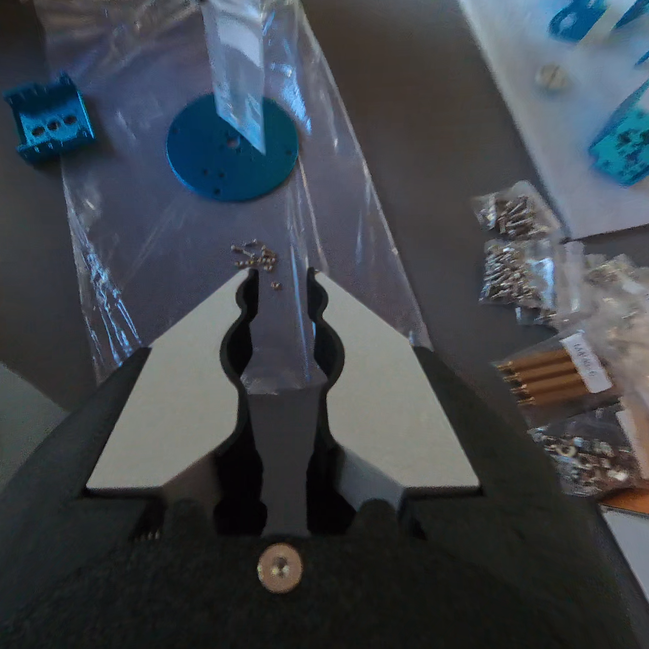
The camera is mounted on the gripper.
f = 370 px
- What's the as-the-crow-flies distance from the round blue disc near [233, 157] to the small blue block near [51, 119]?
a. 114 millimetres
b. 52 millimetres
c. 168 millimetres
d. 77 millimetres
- a. 114 millimetres
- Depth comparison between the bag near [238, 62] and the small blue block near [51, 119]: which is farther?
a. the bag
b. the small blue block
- b. the small blue block
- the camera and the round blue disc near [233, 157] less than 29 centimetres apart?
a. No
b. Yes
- b. Yes
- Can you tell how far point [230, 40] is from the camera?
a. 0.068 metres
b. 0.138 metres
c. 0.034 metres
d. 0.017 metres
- b. 0.138 metres
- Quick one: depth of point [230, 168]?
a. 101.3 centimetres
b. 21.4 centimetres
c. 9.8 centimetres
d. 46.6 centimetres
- b. 21.4 centimetres
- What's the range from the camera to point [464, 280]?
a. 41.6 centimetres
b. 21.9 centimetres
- b. 21.9 centimetres
